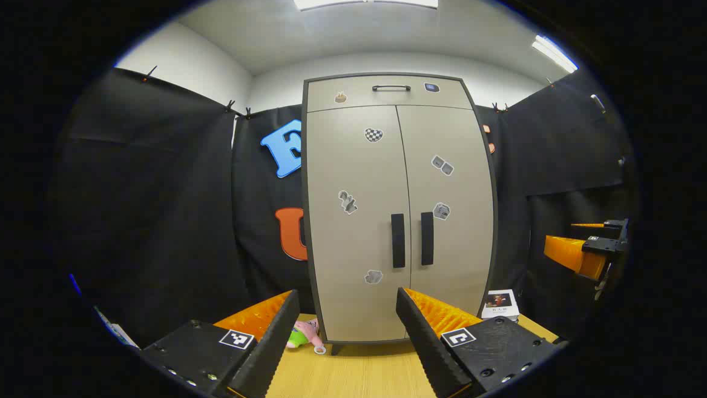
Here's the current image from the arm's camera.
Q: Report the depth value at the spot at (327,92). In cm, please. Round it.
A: The distance between the lens and the spot at (327,92) is 49 centimeters.
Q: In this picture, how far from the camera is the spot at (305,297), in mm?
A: The camera is separated from the spot at (305,297) by 907 millimeters.
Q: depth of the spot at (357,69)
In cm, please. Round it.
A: The spot at (357,69) sits 126 centimeters from the camera.
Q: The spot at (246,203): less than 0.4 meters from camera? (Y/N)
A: N
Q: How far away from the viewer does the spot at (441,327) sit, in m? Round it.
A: The z-distance from the camera to the spot at (441,327) is 0.08 meters.
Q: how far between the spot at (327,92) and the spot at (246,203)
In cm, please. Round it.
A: The 3D distance between the spot at (327,92) and the spot at (246,203) comes to 75 centimeters.
